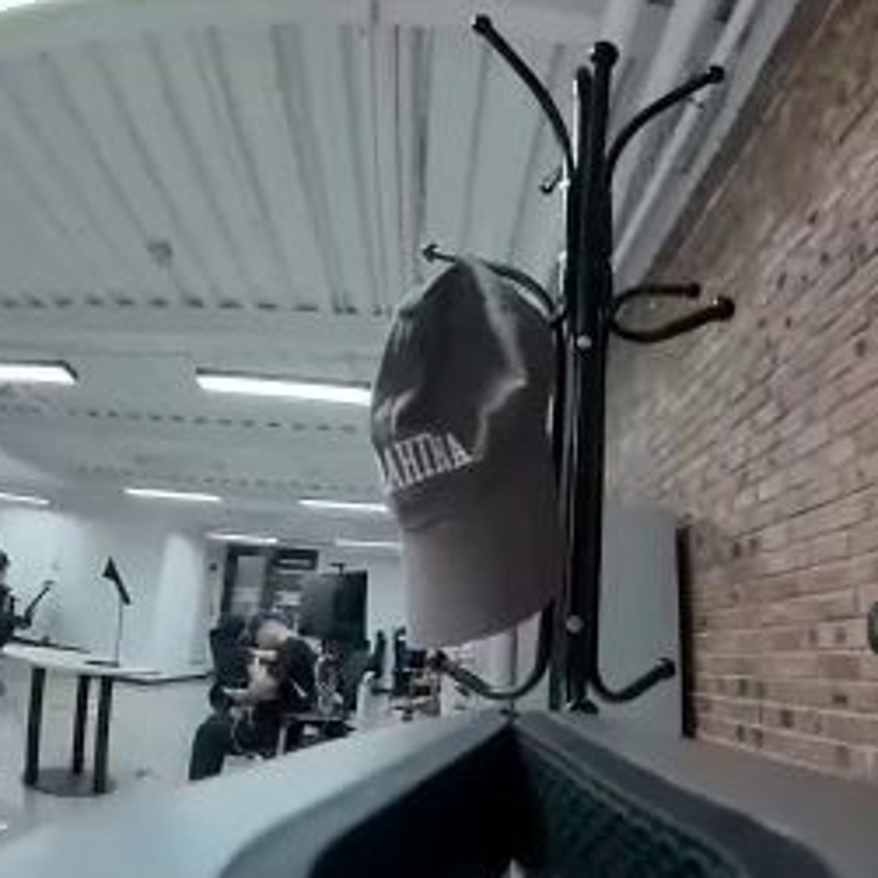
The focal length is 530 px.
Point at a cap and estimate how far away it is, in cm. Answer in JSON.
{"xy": [463, 445], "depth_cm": 32.1}
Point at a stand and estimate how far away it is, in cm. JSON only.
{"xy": [589, 386], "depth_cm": 45.7}
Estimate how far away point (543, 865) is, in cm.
9.0
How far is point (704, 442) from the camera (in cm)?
148.7
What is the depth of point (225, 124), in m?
1.707
